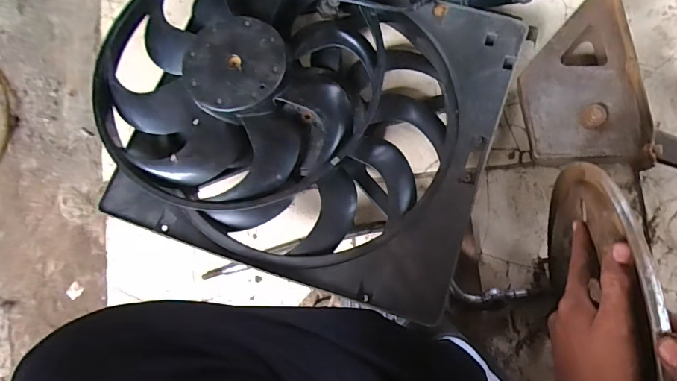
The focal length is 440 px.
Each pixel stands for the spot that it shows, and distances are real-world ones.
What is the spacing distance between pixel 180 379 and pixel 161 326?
0.119ft

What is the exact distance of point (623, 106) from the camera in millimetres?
497

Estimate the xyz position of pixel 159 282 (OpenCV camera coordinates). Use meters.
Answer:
(-0.257, 0.136, 0.678)

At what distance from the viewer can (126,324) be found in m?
0.293

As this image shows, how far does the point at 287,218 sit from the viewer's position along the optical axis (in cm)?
67.4

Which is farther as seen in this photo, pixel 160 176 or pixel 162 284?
pixel 162 284

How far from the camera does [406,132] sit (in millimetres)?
630

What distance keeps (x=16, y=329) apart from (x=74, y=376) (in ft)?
1.755

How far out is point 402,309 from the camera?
0.494m

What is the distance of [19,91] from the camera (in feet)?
2.387

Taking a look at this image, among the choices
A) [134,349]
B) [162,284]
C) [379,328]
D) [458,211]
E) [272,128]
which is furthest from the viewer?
[162,284]

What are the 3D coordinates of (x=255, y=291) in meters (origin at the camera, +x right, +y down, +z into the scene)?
(-0.117, 0.150, 0.660)

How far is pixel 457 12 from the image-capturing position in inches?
22.61

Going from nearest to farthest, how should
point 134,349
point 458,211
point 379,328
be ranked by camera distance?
1. point 134,349
2. point 379,328
3. point 458,211

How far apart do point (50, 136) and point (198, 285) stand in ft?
1.038

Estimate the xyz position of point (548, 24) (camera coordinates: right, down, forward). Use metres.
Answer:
(0.302, -0.236, 0.598)

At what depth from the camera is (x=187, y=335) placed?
30.6 cm

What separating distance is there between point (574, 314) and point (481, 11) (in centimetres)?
41.2

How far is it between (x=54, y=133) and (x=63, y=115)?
3.1 cm

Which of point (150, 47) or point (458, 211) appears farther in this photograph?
point (150, 47)

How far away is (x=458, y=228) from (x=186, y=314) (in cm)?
31.6

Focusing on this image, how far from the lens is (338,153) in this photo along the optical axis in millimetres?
532

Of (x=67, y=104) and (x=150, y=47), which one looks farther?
(x=67, y=104)
